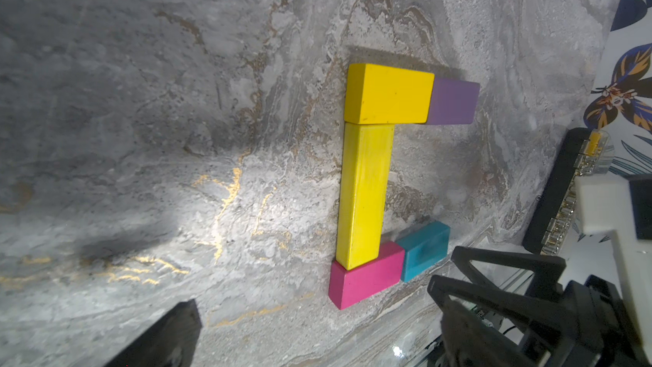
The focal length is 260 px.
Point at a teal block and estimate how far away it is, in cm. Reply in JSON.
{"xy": [424, 245], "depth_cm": 21.5}
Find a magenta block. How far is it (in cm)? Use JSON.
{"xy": [357, 283], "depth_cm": 17.8}
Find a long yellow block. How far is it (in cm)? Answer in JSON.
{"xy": [368, 140], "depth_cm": 14.9}
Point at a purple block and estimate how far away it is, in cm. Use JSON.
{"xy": [455, 95], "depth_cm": 18.3}
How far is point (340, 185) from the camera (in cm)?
16.5
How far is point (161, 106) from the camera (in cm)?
10.2
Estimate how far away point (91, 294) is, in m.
0.106
